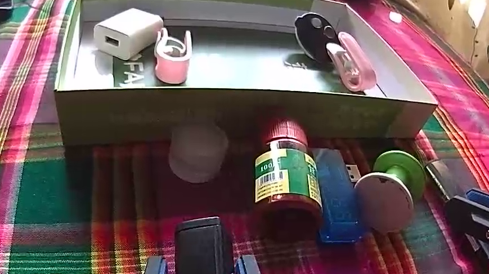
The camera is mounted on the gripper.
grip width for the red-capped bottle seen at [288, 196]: 3 centimetres
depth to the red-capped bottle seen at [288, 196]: 13 centimetres
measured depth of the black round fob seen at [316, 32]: 25 centimetres
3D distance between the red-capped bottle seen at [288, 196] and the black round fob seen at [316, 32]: 18 centimetres
